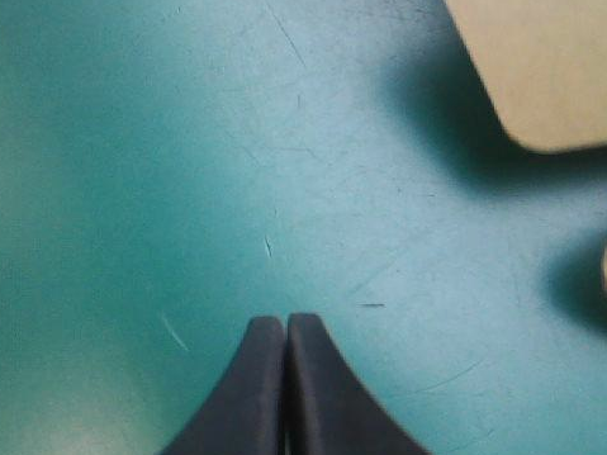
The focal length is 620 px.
What is the distance between the camera and point (319, 209)? (Unit: centimetres)
Answer:
26.5 cm
In this image, is point (113, 393) over 18 cm away from the camera? (Y/N)
Answer:
Y
Say how far point (492, 373) is from point (89, 77). (Unit: centimetres)
Answer:
21.4 cm
Give me the range from the camera to point (257, 180). (Unit: centimetres)
Answer:
26.8 cm
Tell me the distance from the viewpoint to point (421, 160). (Unit: centimetres)
Answer:
26.7 cm
